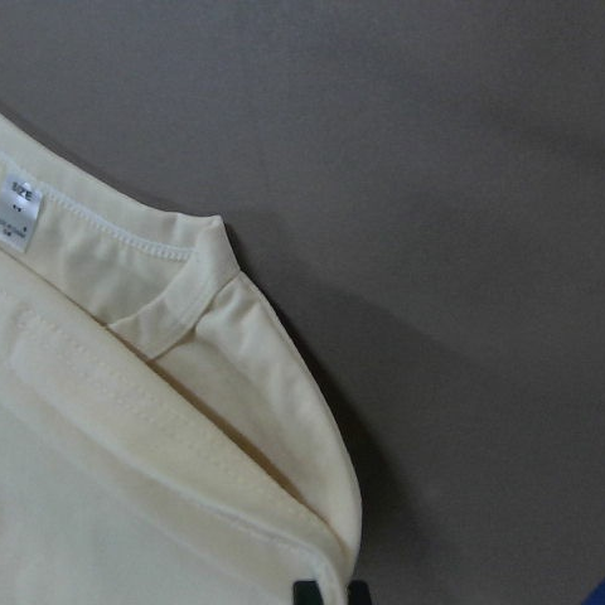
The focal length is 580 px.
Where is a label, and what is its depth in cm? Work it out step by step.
Location: (14, 219)
Opposite edges: (3, 241), (28, 182)
Size in pixels = √((28 − 3)² + (241 − 182)²) = 64 px
Actual size ≈ 2.8 cm
Distance = focal length × actual size / size in pixels = 580 × 2.8 / 64 = 25.4 cm
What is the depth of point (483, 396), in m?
0.188
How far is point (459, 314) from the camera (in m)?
0.188
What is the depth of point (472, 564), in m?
0.194
